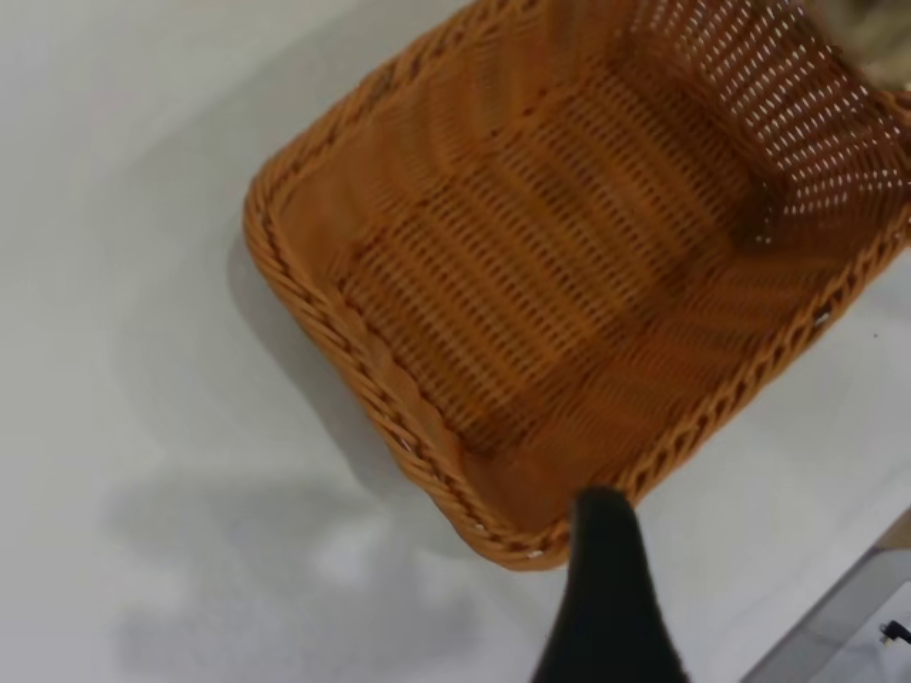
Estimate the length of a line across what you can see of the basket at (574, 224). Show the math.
True span ≈ 20.7 cm
Opposite edges: (432, 31), (747, 400)
Span in pixels = sqrt((747 - 432)^2 + (400 - 31)^2) = 485 px
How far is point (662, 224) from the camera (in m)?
0.463
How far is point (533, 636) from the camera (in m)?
0.090
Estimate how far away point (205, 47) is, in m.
0.440
